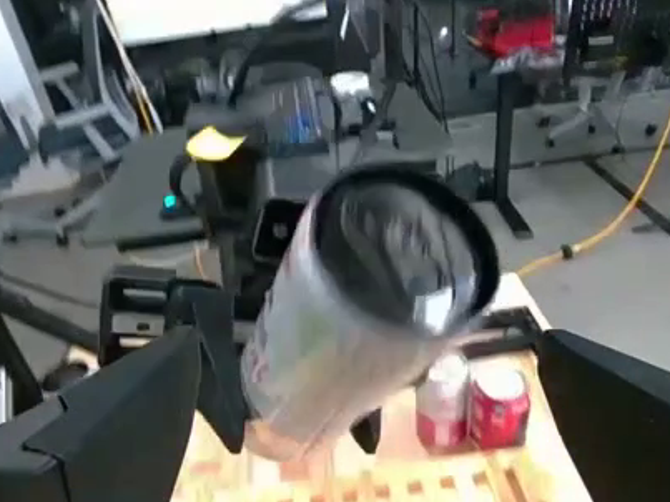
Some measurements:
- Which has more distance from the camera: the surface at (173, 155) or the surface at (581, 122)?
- the surface at (581, 122)
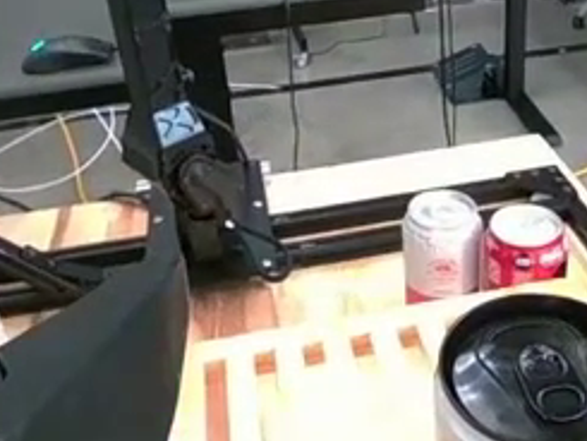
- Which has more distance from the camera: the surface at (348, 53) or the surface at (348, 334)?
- the surface at (348, 53)
